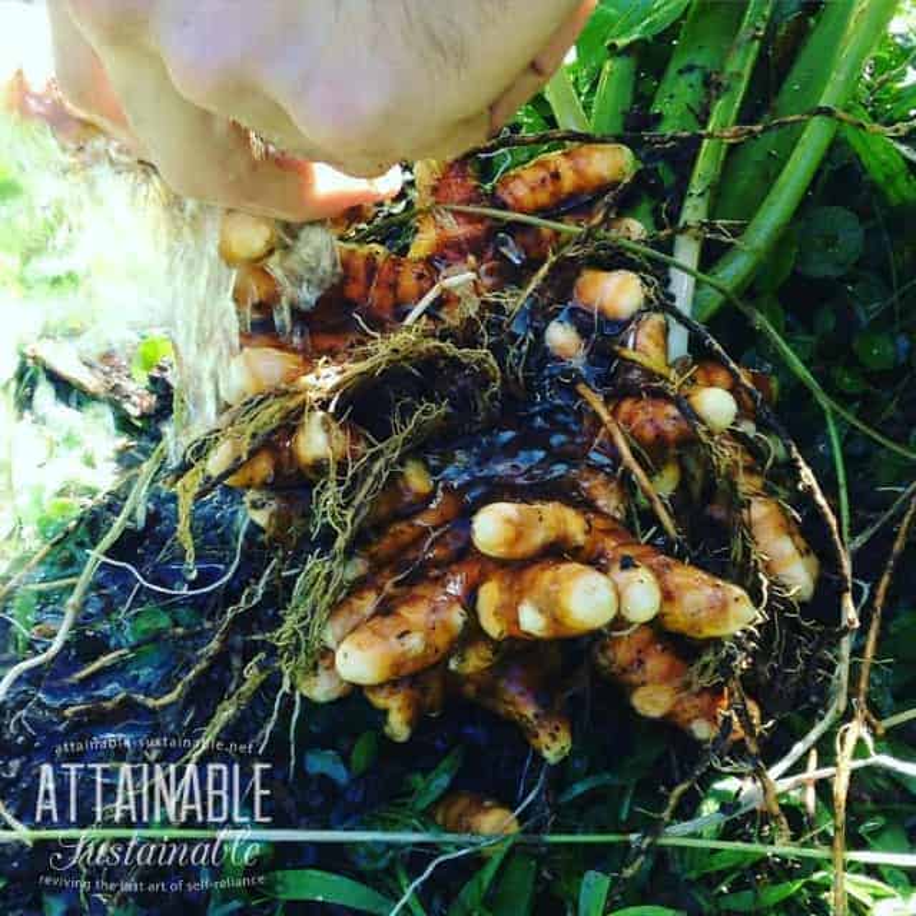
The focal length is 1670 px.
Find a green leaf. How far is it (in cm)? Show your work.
Position in the image: (325, 890)
Edges: (265, 876), (394, 905)
Apparent span = sqrt((394 - 265)**2 + (905 - 876)**2) = 132 px
True span ~ 3.7 cm
Depth = focal length * true span / apparent span = 1670 * 3.7 / 132 = 46.8 cm
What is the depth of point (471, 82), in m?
0.356
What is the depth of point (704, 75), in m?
0.547
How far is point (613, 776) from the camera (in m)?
0.482
